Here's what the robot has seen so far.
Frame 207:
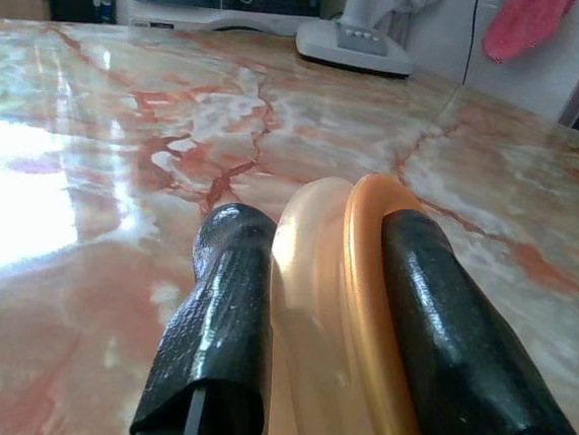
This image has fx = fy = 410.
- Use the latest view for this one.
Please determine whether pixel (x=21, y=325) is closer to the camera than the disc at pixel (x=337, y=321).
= No
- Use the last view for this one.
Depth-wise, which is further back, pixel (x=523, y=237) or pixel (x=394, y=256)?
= pixel (x=523, y=237)
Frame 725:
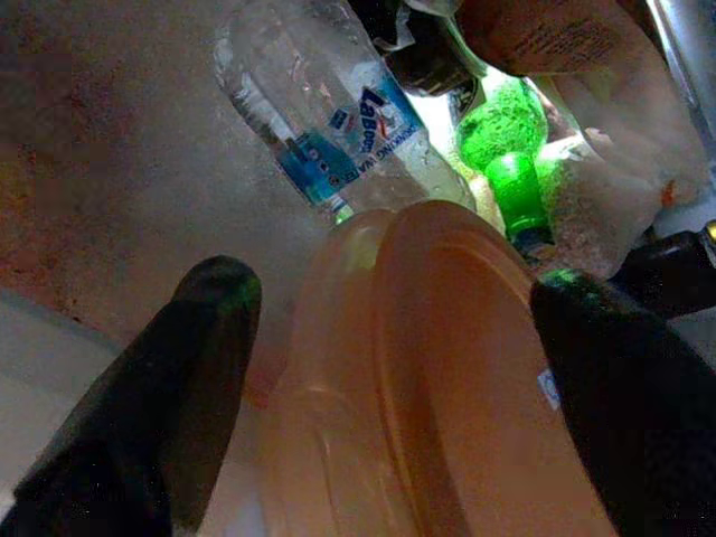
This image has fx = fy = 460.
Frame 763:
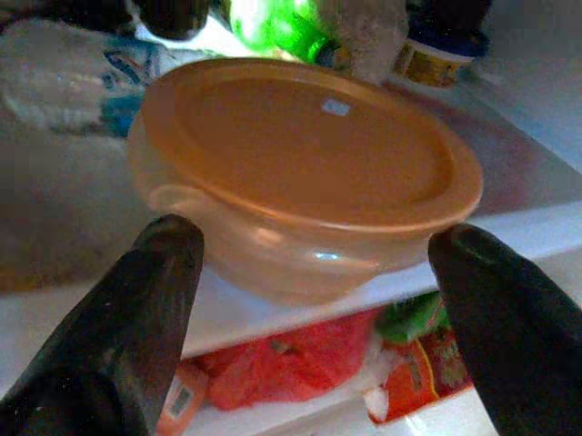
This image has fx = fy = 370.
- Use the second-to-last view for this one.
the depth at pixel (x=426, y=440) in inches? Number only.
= 3.5
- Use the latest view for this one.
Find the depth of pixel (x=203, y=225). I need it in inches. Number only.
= 4.0
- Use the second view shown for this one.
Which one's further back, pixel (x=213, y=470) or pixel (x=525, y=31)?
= pixel (x=525, y=31)
